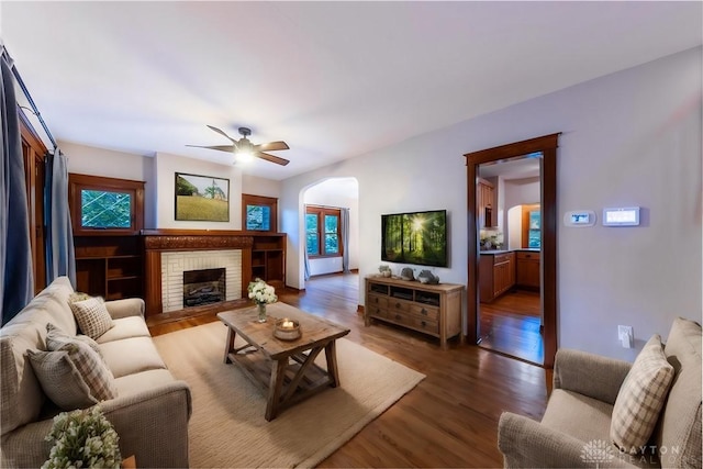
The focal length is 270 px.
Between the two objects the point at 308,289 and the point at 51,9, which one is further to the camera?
the point at 308,289

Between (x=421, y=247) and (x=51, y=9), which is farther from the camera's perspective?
(x=421, y=247)

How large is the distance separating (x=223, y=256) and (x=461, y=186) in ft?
14.0

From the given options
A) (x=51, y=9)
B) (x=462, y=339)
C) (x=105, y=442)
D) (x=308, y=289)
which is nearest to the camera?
(x=105, y=442)

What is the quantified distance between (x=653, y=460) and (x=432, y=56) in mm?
2479

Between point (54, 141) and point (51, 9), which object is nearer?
point (51, 9)

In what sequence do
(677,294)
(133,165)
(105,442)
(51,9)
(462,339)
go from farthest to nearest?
1. (133,165)
2. (462,339)
3. (677,294)
4. (51,9)
5. (105,442)

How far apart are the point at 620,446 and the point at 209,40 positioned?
3.09 m

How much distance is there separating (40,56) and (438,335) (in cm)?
433

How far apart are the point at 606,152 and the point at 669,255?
942 mm

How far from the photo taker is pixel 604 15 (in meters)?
1.65

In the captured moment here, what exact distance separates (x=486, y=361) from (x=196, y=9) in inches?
146

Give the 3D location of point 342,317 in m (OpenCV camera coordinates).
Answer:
(-0.15, 1.33, 4.25)

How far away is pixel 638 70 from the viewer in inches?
85.0

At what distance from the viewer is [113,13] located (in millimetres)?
1625

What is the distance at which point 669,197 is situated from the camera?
6.72ft

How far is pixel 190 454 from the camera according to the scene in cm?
162

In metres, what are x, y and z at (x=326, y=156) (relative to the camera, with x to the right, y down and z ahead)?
(-0.43, -1.35, 4.62)

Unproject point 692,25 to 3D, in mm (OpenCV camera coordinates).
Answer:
(2227, -1363, 1739)

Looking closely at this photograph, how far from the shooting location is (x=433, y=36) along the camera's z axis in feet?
5.93

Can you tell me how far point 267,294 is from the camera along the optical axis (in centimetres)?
254

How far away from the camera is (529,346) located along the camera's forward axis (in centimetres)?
305

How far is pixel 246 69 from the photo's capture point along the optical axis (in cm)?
217
